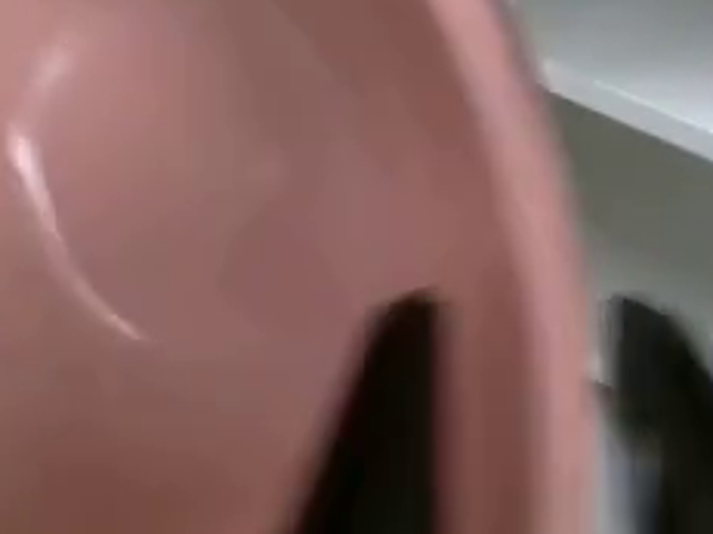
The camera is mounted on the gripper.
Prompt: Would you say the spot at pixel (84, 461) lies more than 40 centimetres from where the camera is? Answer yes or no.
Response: no

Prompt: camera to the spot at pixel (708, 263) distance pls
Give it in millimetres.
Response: about 574 millimetres

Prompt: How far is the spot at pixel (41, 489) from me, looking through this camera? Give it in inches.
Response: about 7.0 inches

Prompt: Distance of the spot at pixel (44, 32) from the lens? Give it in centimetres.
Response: about 17.5 centimetres

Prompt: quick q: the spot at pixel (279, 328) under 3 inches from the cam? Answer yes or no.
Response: no

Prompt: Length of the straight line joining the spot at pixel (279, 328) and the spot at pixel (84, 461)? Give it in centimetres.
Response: about 4.3 centimetres

